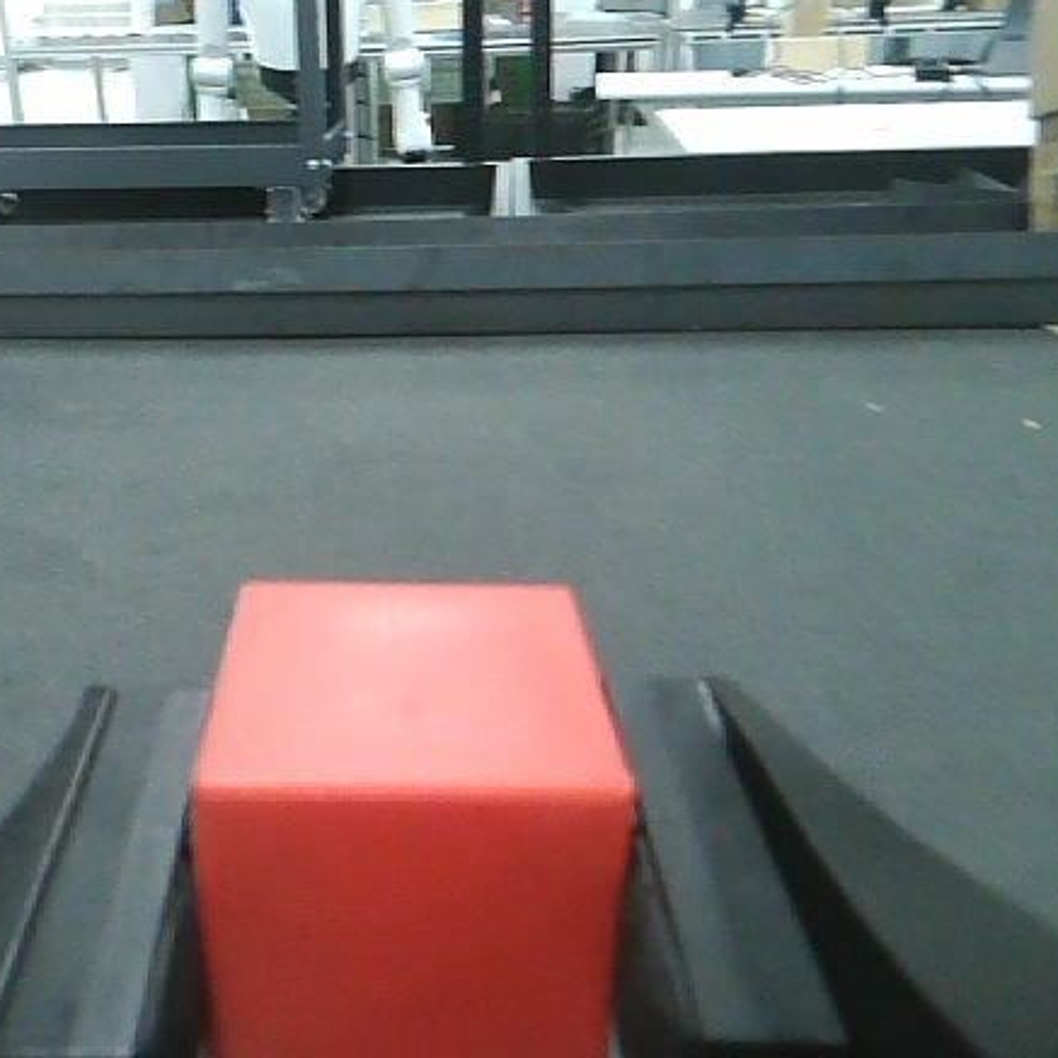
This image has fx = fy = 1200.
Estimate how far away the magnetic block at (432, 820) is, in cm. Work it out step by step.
Physical size ≈ 3.2 cm
Edges: (194, 820), (633, 820)
Apparent size = 633 - 194 = 439 px
Distance = focal length * physical size / apparent size = 1200 * 3.2 / 439 = 8.7 cm
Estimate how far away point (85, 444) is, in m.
0.818
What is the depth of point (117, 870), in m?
0.085
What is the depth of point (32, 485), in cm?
75.8
